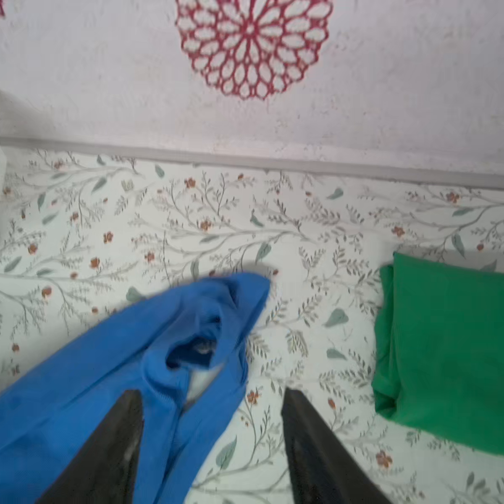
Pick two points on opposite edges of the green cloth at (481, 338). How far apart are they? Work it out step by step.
Real size ≈ 16.3 cm
Endpoints: (464, 444), (492, 272)
Apparent size = √((492 - 464)² + (444 - 272)²) = 174 px
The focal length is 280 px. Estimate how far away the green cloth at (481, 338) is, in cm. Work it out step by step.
Depth = focal length · real size / apparent size = 280 · 16.3 / 174 = 26.2 cm
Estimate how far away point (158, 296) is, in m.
0.368
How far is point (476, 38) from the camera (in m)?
0.283
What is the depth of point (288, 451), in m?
0.088
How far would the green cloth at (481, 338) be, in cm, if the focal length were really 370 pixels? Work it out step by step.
Depth = focal length · real size / apparent size = 370 · 16.3 / 174 = 34.7 cm
